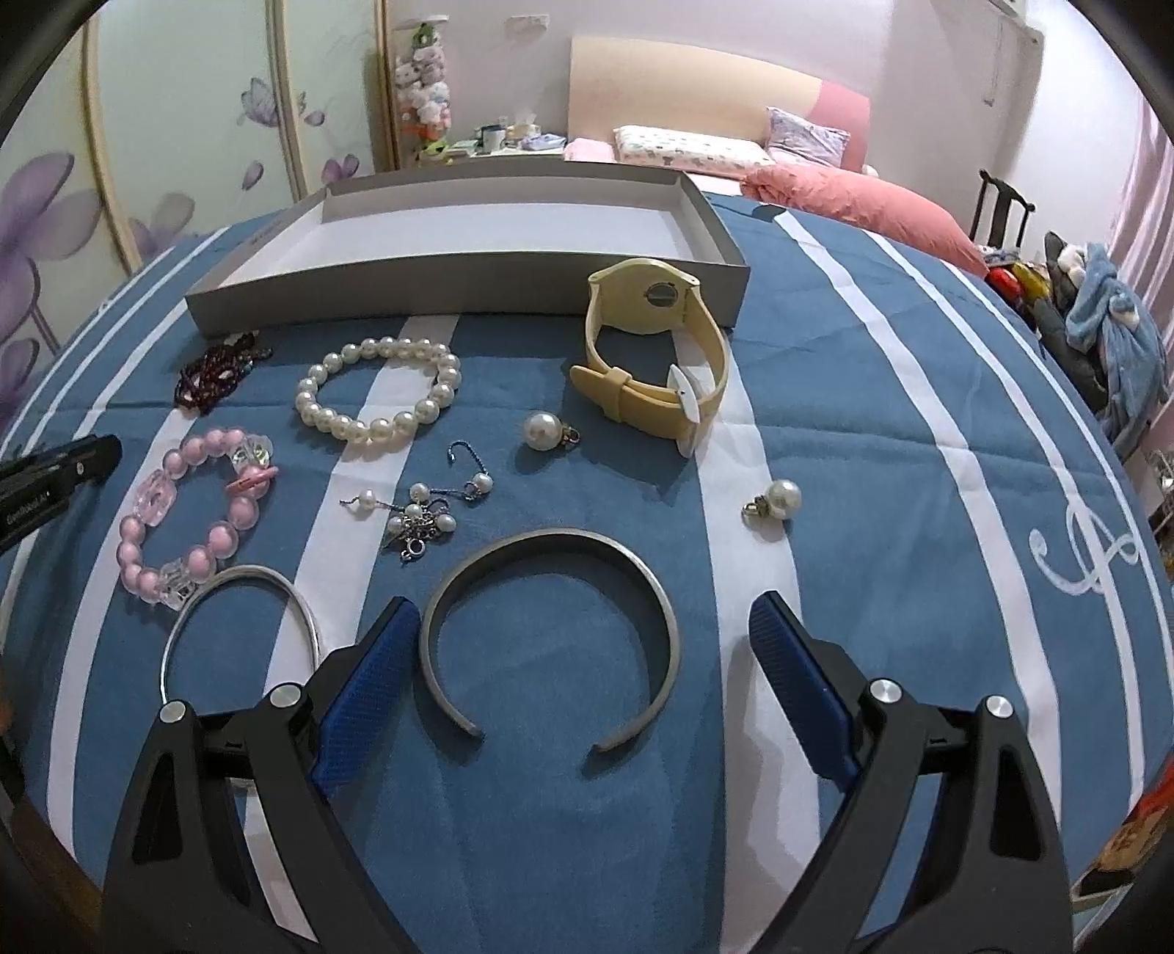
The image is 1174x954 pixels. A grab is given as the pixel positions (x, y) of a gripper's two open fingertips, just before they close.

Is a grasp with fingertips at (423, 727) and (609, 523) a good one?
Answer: Yes

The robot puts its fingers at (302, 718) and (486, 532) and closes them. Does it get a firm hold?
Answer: No

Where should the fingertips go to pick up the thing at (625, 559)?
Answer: [[561, 506], [586, 792]]

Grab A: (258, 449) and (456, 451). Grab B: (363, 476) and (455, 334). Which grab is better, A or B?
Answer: B

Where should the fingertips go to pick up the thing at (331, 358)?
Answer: [[293, 389], [475, 390]]

